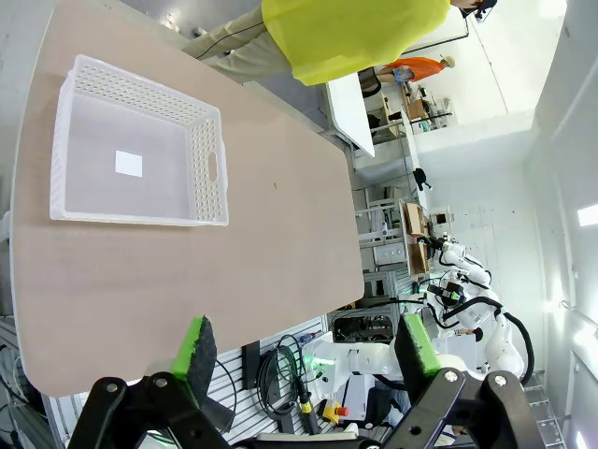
camera range to the basket near (207, 168) ... 57.1 centimeters.
measured depth of point (224, 434) ... 71.8 centimeters.
sensor-to-point (259, 70) distance ... 129.6 centimeters.
deeper object, point (119, 212) vs point (289, 318) ... Point (289, 318).
closest between point (569, 282) and point (125, 231) ... Point (125, 231).
lens-to-point (121, 330) distance ... 41.8 centimeters.
point-to-point distance point (125, 231)–the basket near (207, 168) ... 18.6 centimeters.
